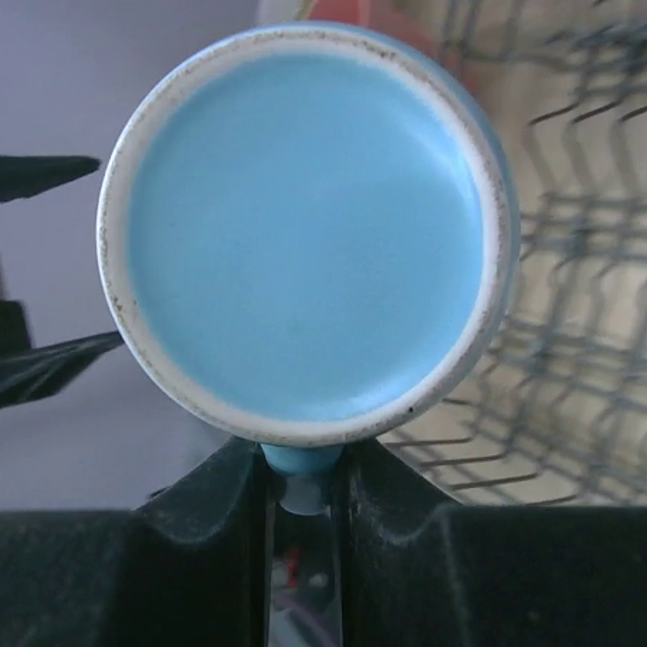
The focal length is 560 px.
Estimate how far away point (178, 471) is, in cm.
88.6
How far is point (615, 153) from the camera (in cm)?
35.2
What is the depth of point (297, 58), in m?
0.07
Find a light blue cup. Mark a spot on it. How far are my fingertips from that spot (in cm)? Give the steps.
Where the fingertips would meet: at (302, 407), depth: about 15.0 cm
Light blue cup: at (308, 219), depth: about 7.8 cm
Ahead = object depth - fingertip depth = 7.8 - 15.0 = -7.2 cm
Right of the fingertips: about 0.1 cm
Down from the fingertips: about -3.4 cm
Total distance = sqrt(ahead^2 + right^2 + down^2) = sqrt((-7.2)^2 + 0.1^2 + (-3.4)^2) = 8.0 cm
